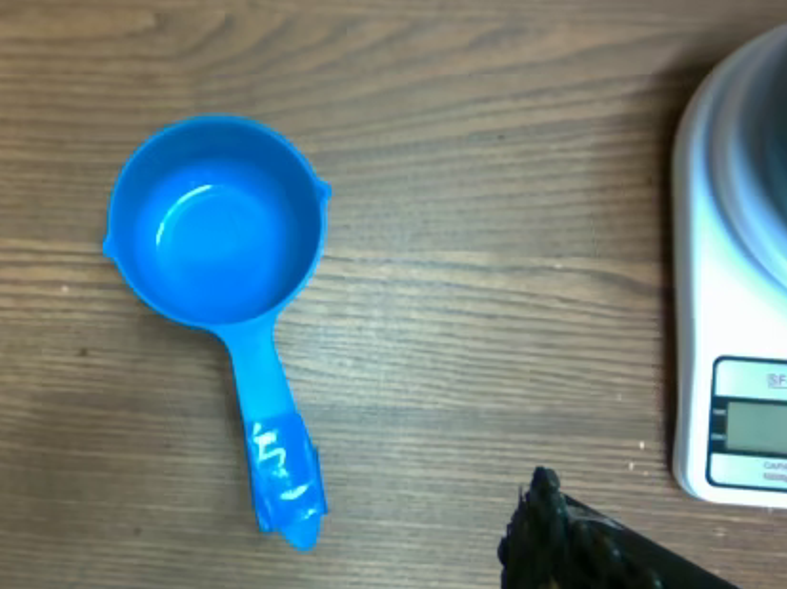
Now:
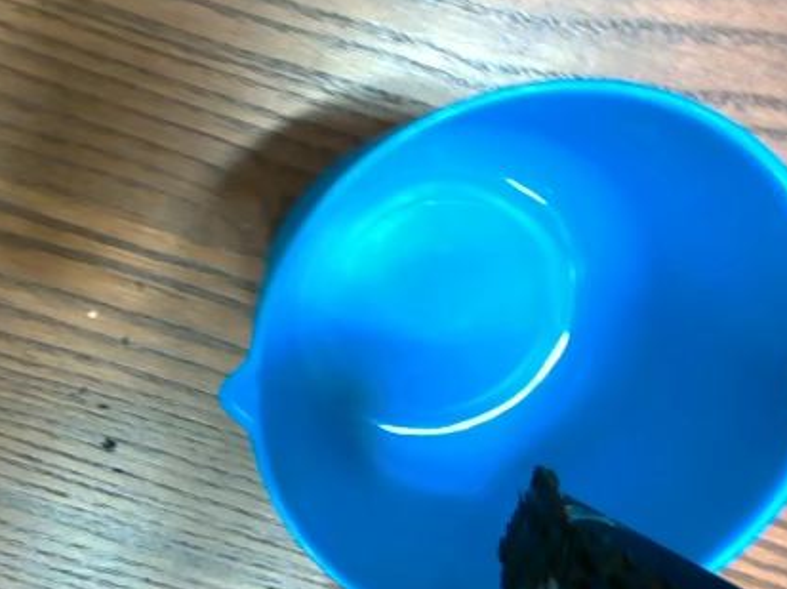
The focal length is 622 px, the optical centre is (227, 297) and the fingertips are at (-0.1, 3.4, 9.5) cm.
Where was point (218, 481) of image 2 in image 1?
[142, 358]
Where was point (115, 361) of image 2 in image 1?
[80, 308]
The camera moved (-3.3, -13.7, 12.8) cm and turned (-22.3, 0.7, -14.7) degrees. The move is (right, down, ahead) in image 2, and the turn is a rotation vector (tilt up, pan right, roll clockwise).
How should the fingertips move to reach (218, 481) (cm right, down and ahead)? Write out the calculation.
Same point in image 1: (142, 358)
Lens distortion: small
With the camera's turn undone = (142, 358) rotated by (22.3, -0.7, 14.7) degrees = (149, 87)
Parallax in y = 87 - 481 = -394 px
Pixels from centre = 87 - 297 = -210 px
Depth = (focal length · move down - pixels from centre · move ahead) / parallax = (622 · (-13.7) - (-210) · 12.8) / (-394) = (-8521.4 - (-2688)) / (-394) = -5833.4 / (-394) = 14.8 cm
Right of the camera = (x - centre x) · depth / focal length = (218 - 227) · 14.8 / 622 = -0.2 cm
Down from the camera = (y - centre y) · depth / focal length = (481 - 297) · 14.8 / 622 = 4.4 cm
Offset = (right, down, depth) - fingertips = (-0.2, 4.4, 14.8) - (-0.1, 3.4, 9.5) = (-0.1, 1.0, 5.3) cm
Between the fingers? no
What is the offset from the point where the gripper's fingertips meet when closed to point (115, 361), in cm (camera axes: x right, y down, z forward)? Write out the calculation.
Same point in image 1: (80, 308)
Lens distortion: small
With the camera's turn undone = (80, 308) rotated by (22.3, -0.7, 14.7) degrees = (94, 13)
Parallax in y = 13 - 361 = -348 px
Pixels from centre = 13 - 297 = -284 px
Depth = (focal length · move down - pixels from centre · move ahead) / parallax = (622 · (-13.7) - (-284) · 12.8) / (-348) = (-8521.4 - (-3635.2)) / (-348) = -4886.2 / (-348) = 14.0 cm
Right of the camera = (x - centre x) · depth / focal length = (115 - 227) · 14.0 / 622 = -2.5 cm
Down from the camera = (y - centre y) · depth / focal length = (361 - 297) · 14.0 / 622 = 1.4 cm
Offset = (right, down, depth) - fingertips = (-2.5, 1.4, 14.0) - (-0.1, 3.4, 9.5) = (-2.4, -2.0, 4.5) cm
Between the fingers? no
